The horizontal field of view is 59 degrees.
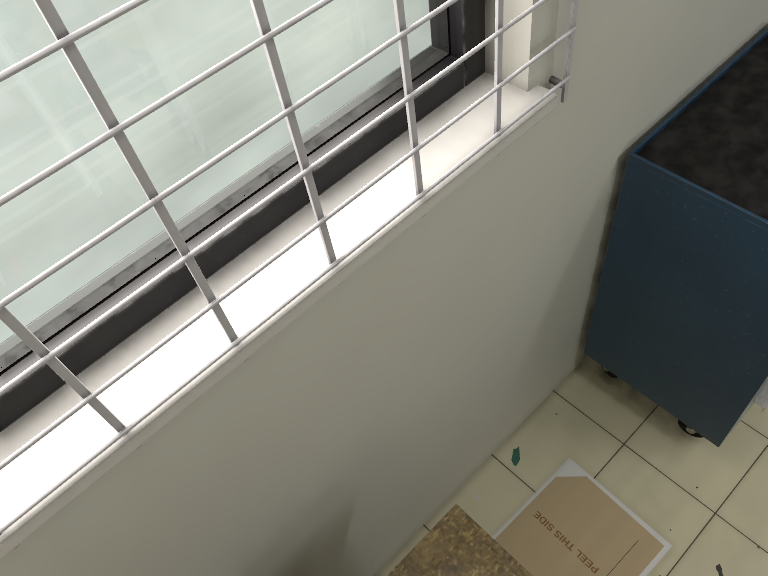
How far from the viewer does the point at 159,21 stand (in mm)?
2457

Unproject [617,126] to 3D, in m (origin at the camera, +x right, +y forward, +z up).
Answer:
(0.482, 1.390, 0.333)

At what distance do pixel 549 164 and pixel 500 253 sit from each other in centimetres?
19.4

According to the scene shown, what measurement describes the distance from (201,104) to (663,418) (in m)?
2.11

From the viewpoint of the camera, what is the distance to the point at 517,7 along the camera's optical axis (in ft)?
3.19

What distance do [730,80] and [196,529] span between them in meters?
1.49

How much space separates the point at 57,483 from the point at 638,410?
1.81m

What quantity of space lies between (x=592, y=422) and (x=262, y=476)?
1.31 m

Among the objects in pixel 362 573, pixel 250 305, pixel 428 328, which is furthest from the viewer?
pixel 362 573

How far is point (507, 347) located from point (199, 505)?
87.0 centimetres

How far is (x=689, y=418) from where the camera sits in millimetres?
1920

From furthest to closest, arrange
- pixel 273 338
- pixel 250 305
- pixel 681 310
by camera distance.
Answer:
1. pixel 681 310
2. pixel 273 338
3. pixel 250 305

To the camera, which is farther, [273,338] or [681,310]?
[681,310]

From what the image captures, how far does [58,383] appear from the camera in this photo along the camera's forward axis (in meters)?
0.83

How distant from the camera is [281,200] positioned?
3.062 feet

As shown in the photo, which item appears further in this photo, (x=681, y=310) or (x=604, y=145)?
(x=681, y=310)

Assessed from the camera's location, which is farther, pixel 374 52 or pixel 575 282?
pixel 575 282

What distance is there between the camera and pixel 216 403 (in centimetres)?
94.0

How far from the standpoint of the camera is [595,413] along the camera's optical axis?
2142 mm

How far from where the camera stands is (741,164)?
1.41 m

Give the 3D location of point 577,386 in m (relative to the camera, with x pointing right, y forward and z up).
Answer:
(0.633, 2.204, -0.322)

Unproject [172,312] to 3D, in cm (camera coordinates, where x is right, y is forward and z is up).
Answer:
(-28.0, 89.1, -3.2)

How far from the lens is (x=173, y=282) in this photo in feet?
2.87
